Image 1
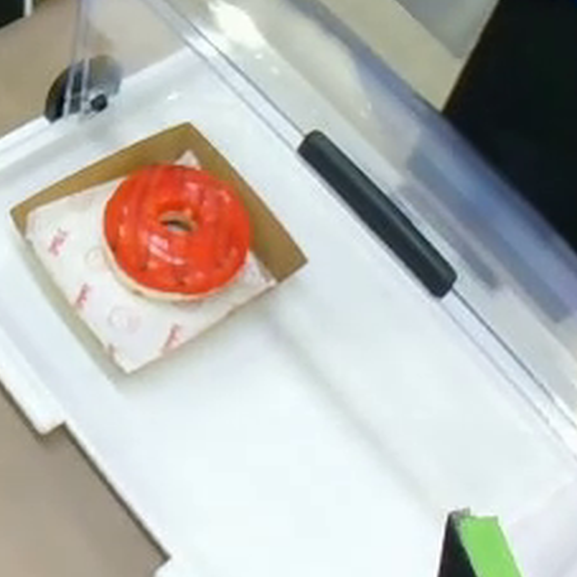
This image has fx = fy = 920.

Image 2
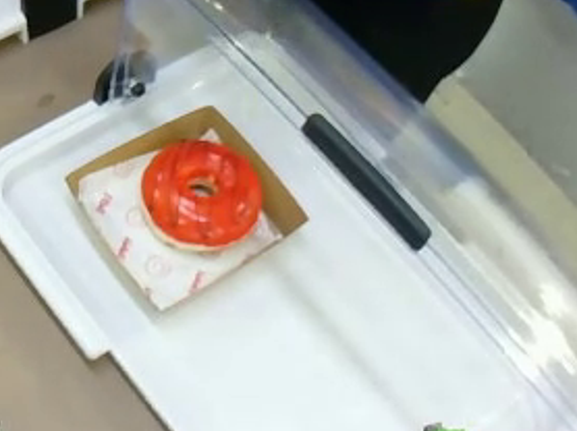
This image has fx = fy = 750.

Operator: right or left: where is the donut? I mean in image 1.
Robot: Left.
